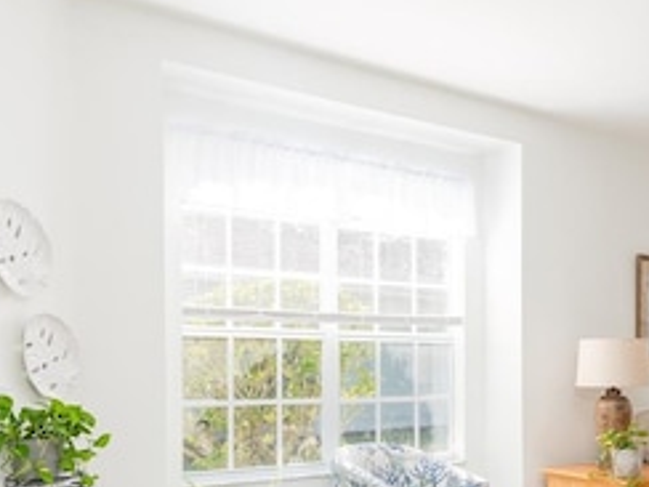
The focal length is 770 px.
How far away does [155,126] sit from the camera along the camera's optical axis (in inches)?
148

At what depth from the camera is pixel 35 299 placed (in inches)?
125

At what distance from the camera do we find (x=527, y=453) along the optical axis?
4.54 meters

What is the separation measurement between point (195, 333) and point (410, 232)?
146 centimetres

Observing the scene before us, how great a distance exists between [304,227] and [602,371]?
1962mm

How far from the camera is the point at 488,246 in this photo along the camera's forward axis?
5.00 metres

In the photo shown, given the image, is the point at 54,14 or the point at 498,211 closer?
the point at 54,14

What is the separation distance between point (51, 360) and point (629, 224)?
3941 mm

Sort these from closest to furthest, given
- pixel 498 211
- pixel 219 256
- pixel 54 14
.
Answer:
1. pixel 54 14
2. pixel 219 256
3. pixel 498 211

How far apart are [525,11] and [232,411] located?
2.44 metres

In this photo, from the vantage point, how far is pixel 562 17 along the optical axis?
3.58 meters

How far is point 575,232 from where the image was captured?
5.03 meters

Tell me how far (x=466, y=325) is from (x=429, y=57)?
169 centimetres

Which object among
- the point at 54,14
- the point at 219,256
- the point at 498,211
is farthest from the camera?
the point at 498,211

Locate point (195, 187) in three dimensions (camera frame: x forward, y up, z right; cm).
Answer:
(406, 25, -62)

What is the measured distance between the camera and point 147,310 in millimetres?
3606

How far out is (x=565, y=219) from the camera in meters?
4.99

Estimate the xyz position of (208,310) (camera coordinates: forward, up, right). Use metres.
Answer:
(4.10, -0.37, -0.58)

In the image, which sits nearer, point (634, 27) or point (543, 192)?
point (634, 27)

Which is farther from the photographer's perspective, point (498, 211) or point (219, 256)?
point (498, 211)

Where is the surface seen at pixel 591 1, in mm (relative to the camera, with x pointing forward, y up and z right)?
(3413, 1029, 1174)

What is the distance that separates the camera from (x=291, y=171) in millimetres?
4322

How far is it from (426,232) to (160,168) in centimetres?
175
